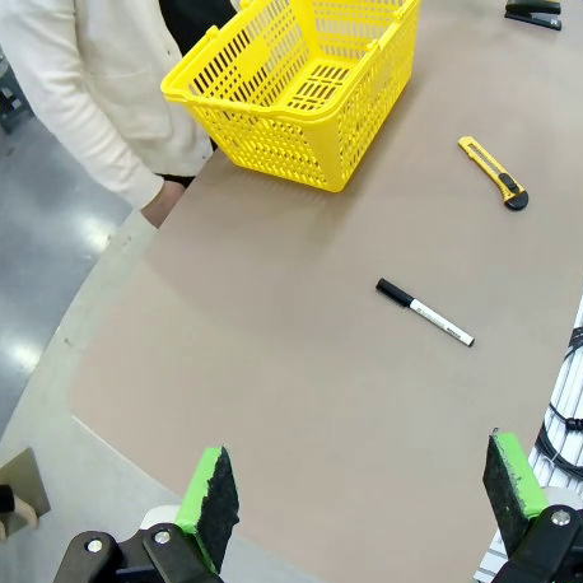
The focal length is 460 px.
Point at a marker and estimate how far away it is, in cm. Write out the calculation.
Position in the image: (388, 289)
Endpoints: (378, 282), (471, 344)
Apparent size = √((471 - 378)² + (344 - 282)²) = 112 px
Physical size ≈ 13.5 cm
Distance = focal length · physical size / apparent size = 460 · 13.5 / 112 = 55.4 cm
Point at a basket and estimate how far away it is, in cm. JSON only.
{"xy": [295, 85], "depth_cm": 73.1}
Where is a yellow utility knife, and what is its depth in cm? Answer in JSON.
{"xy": [516, 197], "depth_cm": 57.9}
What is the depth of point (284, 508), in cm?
48.3
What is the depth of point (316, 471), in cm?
49.4
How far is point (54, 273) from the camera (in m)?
1.855
